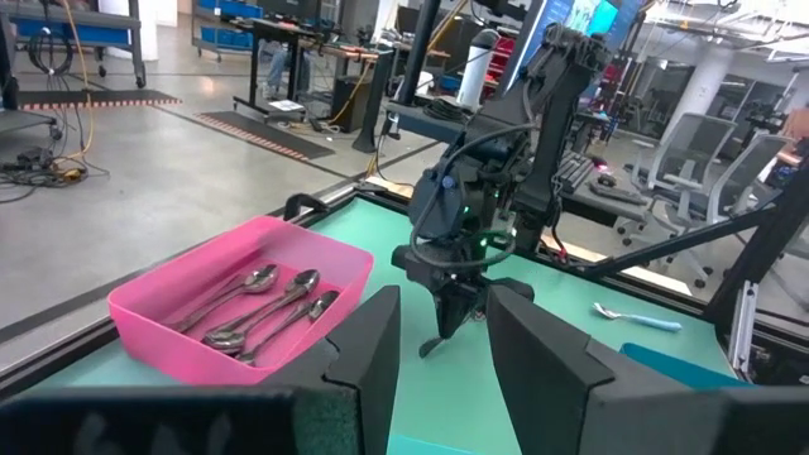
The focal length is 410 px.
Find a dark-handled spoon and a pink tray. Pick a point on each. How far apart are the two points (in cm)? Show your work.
Dark-handled spoon: pixel (223, 339), depth ≈ 45.1 cm
Pink tray: pixel (167, 292), depth ≈ 45.4 cm
Difference across the image ≈ 8.2 cm
Depth difference = 45.4 - 45.1 = 0.3 cm
Total distance = sqrt(difference across the image^2 + depth difference^2) = sqrt(8.2^2 + 0.3^2) = 8.2 cm
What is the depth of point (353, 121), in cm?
484.3
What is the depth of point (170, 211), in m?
2.454
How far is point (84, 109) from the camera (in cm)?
362.0
